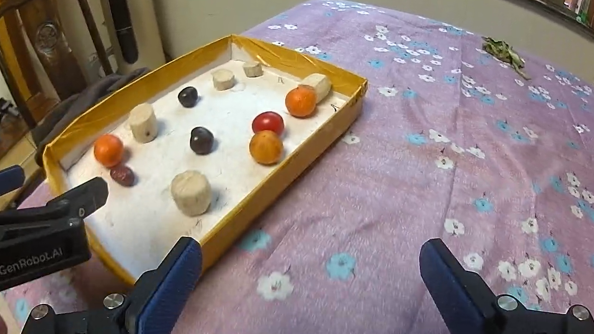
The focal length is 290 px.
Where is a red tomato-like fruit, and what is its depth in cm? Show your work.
Pixel: (268, 121)
Edges: (253, 121), (284, 124)
Size in the image = √((284 − 253)² + (124 − 121)²) = 31 px
True size ≈ 3.1 cm
Distance = focal length × true size ÷ size in the image = 290 × 3.1 ÷ 31 = 29.0 cm
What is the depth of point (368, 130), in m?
0.32
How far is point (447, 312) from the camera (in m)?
0.08
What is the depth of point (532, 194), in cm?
25.0
